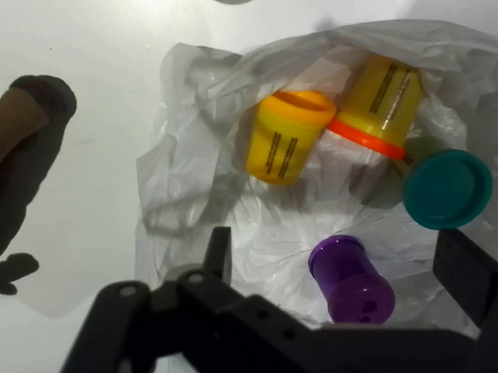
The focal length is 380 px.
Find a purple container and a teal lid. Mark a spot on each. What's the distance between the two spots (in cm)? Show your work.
Purple container: at (352, 282), depth: about 25.1 cm
Teal lid: at (448, 189), depth: about 23.1 cm
Offset across the image: about 8.1 cm
Depth offset = 25.1 - 23.1 = 2.0 cm
Distance = sqrt(offset across the image^2 + depth offset^2) = sqrt(8.1^2 + 2.0^2) = 8.3 cm
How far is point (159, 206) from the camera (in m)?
0.200
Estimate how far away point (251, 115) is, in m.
0.246
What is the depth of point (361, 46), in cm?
20.0
